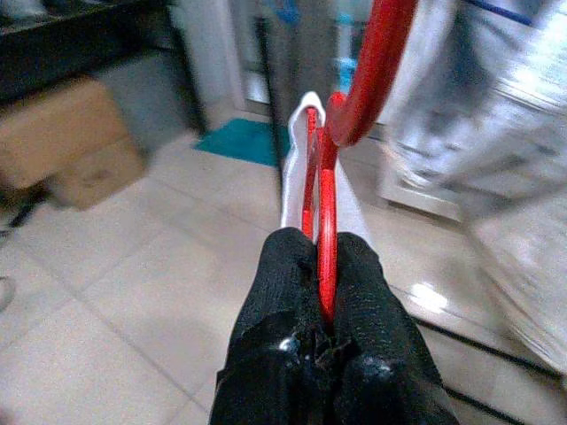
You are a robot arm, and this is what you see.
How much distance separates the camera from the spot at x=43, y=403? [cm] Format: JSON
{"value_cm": 86.1}

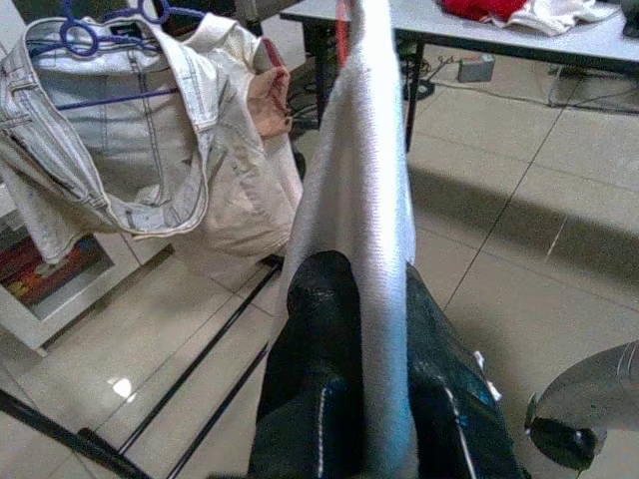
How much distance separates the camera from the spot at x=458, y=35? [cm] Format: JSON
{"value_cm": 74.6}

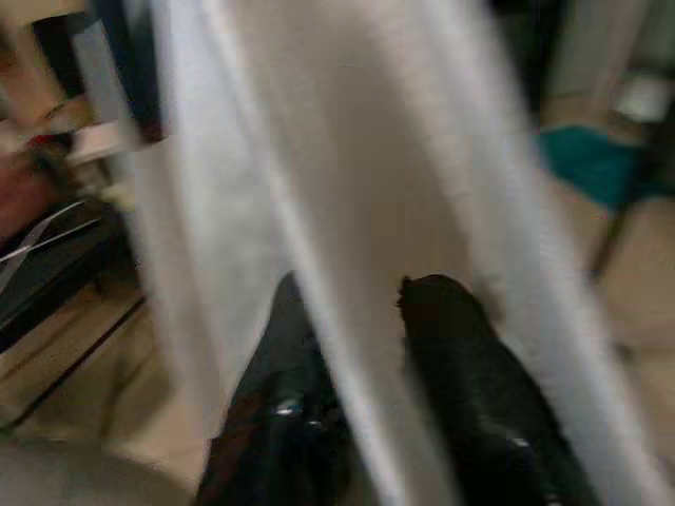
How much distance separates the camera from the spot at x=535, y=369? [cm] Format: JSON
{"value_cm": 7.2}

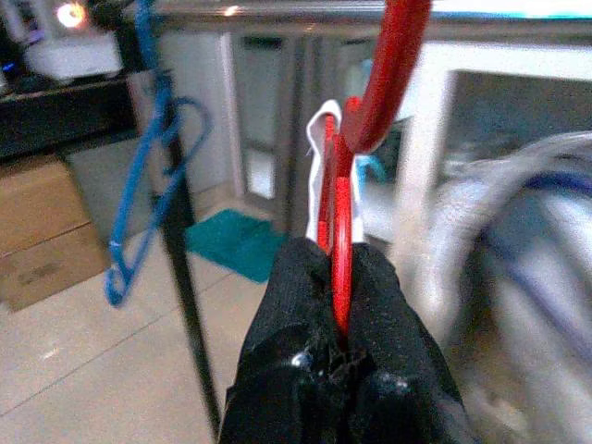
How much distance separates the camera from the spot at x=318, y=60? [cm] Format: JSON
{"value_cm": 98.4}

